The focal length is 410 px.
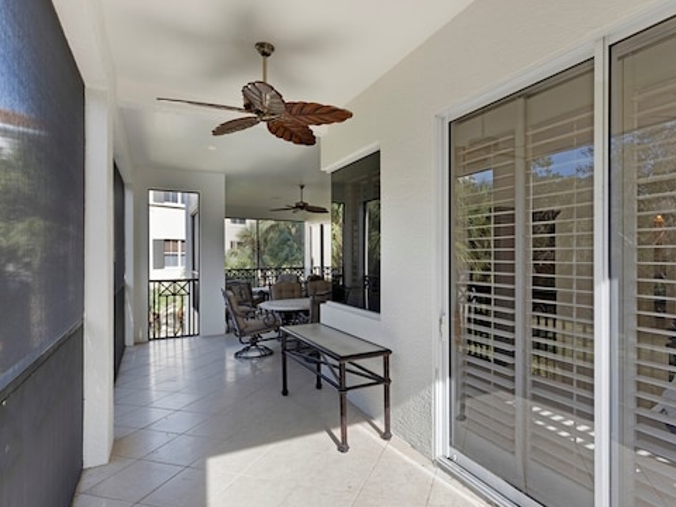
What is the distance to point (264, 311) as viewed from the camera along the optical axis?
254 inches

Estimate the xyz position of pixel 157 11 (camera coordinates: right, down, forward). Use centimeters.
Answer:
(-102, -138, 243)

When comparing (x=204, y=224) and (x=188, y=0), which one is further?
(x=204, y=224)

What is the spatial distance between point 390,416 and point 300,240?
10.7 m

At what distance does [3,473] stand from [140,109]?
3.34 metres

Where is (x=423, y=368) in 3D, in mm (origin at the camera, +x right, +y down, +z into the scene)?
(568, 753, 2659)

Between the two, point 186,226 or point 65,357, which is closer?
point 65,357

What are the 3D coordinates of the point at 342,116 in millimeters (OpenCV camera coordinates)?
(43, -905, 2691)

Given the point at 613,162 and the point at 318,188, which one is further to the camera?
the point at 318,188

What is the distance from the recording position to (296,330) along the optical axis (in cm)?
383

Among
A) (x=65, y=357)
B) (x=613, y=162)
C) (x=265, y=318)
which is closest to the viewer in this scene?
(x=613, y=162)

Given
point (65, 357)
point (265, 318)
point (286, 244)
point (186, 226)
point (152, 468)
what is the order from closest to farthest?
point (65, 357) < point (152, 468) < point (265, 318) < point (186, 226) < point (286, 244)

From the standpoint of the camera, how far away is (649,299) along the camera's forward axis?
141 centimetres

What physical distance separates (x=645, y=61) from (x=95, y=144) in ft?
9.93

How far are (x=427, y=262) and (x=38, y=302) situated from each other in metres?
1.96

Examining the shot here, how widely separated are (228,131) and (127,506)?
2.43 meters

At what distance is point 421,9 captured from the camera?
2.26 metres

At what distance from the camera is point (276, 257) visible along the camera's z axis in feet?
49.4

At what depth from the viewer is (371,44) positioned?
8.82 ft

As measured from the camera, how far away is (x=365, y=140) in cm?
342

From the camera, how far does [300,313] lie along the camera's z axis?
676 centimetres

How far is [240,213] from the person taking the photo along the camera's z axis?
10.8 m

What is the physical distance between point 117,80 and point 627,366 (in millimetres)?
3864
